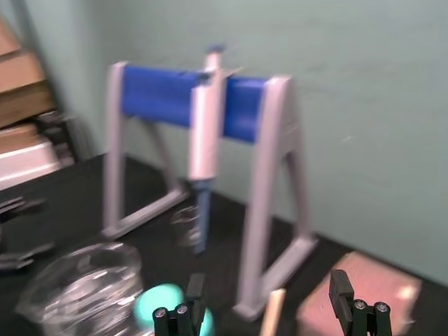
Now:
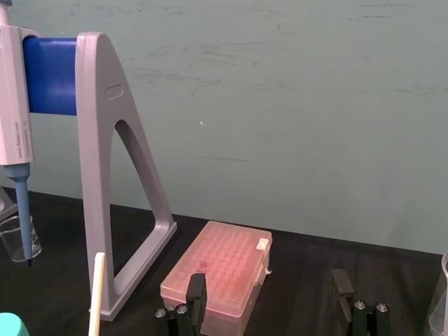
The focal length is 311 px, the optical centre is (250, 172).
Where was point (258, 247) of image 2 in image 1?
[403, 293]
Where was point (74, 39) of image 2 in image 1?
[264, 81]
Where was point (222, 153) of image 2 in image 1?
[364, 170]
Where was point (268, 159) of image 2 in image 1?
[414, 184]
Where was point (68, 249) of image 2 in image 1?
[223, 242]
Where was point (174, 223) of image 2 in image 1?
[316, 240]
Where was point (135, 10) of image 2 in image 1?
[300, 27]
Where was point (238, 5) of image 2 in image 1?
[409, 21]
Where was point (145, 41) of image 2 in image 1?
[305, 56]
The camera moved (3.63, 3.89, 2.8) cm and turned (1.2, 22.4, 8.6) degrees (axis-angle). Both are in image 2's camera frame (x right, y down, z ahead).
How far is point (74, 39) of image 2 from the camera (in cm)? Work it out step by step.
In image 1: (264, 81)
Lens distortion: small
Corrected for the turn = (264, 81) rotated by (-1.2, -22.4, -8.6) degrees = (124, 90)
Parallax in y = 90 - 39 = 51 px
Pixels from centre = 90 - 172 = -82 px
Depth = (focal length * move down - pixels from centre * move ahead) / parallax = (311 * 3.89 - (-82) * 2.8) / 51 = (1209.79 - (-229.6)) / 51 = 1439.39 / 51 = 28.2 cm
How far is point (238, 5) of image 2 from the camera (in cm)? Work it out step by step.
In image 1: (409, 21)
Lens distortion: small
Corrected for the turn = (409, 21) rotated by (-1.2, -22.4, -8.6) degrees = (255, 32)
Parallax in y = 32 - 5 = 27 px
Pixels from centre = 32 - 172 = -140 px
Depth = (focal length * move down - pixels from centre * move ahead) / parallax = (311 * 3.89 - (-140) * 2.8) / 27 = (1209.79 - (-392)) / 27 = 1601.79 / 27 = 59.3 cm
